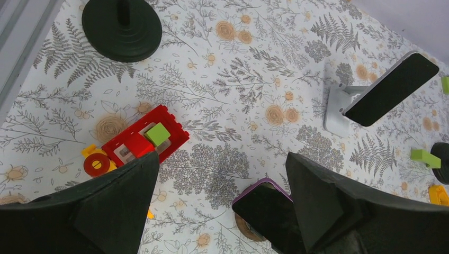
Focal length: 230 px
Choose which is longer in real life, the phone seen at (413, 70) or the green block seen at (158, 134).
the phone
Taking the green block seen at (158, 134) as the fixed target, in which direction, right or left, must the phone travel within the frame?
left
Which way does the green block seen at (158, 134) have to go in the picture to reach the phone? Up or down?
up
